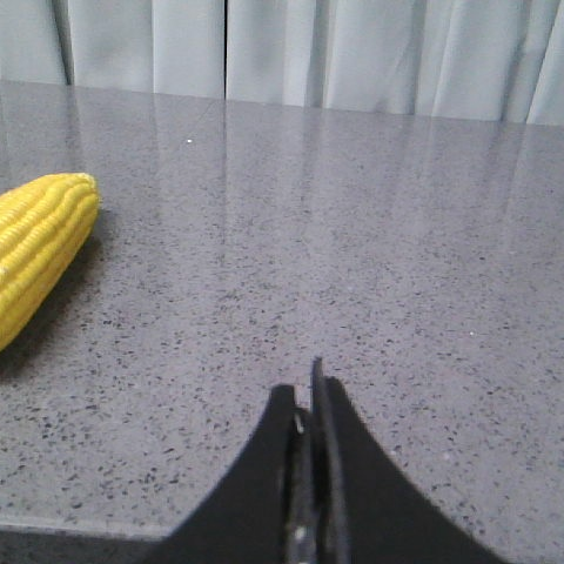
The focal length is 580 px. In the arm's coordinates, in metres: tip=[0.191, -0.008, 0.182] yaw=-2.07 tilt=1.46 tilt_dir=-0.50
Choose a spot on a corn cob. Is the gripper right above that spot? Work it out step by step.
Corn cob: at (7, 264)
Where the gripper would land: below the image
Error right in the image ≈ -0.124 m
Error up in the image ≈ 0.129 m
Image right, in the arm's axes = (cos(yaw), sin(yaw)) = (cos(-2.07), sin(-2.07)) = (-0.479, -0.878)
Image up, in the arm's axes = (-sin(yaw), cos(yaw)) = (0.878, -0.479)
Move = error right · image right + error up · image up = -0.124 · (-0.479, -0.878) + 0.129 · (0.878, -0.479) = (0.173, 0.047) m
New position = tip + move = (0.191, -0.008) + (0.173, 0.047) = (0.364, 0.039) m
Length of the move = √(0.173² + 0.047²) = 0.179 m
Lined up (within 0.02 m)? 0.179 ≥ 0.02, so no
